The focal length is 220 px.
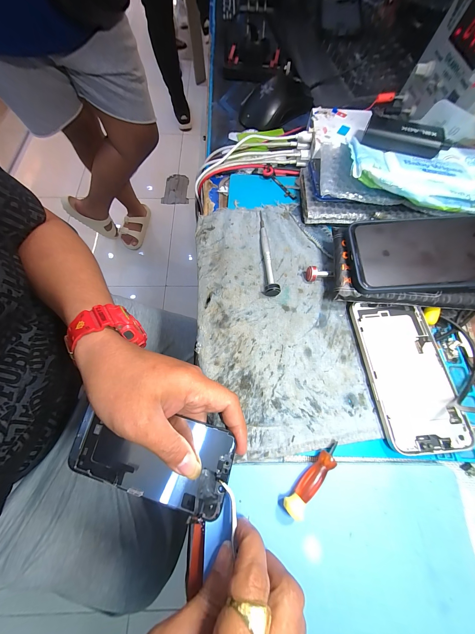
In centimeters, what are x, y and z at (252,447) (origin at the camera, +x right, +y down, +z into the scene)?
(1.3, 11.4, 19.1)

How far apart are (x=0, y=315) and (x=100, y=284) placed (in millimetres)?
93

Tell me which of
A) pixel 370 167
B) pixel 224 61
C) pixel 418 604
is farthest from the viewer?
pixel 224 61

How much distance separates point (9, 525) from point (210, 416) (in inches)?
15.25

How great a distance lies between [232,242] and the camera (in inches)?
10.77

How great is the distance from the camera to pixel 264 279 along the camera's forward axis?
0.259m

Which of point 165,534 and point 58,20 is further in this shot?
point 58,20

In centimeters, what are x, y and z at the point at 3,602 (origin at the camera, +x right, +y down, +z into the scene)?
(-81.5, 99.2, 75.7)

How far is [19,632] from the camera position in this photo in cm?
72.7

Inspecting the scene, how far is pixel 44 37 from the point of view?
51.5cm

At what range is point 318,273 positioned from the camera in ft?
0.821

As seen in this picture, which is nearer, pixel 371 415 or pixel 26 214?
pixel 371 415

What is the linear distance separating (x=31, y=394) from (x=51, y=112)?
89.6cm

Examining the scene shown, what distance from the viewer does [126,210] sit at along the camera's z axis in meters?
1.251

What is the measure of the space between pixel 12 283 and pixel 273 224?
0.302 meters

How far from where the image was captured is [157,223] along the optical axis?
143.4 centimetres

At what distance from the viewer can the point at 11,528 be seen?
317 millimetres

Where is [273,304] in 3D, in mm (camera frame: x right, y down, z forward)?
(41, -15, 246)

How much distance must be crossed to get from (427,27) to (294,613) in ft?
2.429

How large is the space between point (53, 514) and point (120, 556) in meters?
0.127

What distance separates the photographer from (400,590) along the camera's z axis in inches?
6.32

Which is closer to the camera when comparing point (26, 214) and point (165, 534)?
point (26, 214)

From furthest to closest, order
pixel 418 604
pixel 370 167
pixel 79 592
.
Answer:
pixel 79 592, pixel 370 167, pixel 418 604
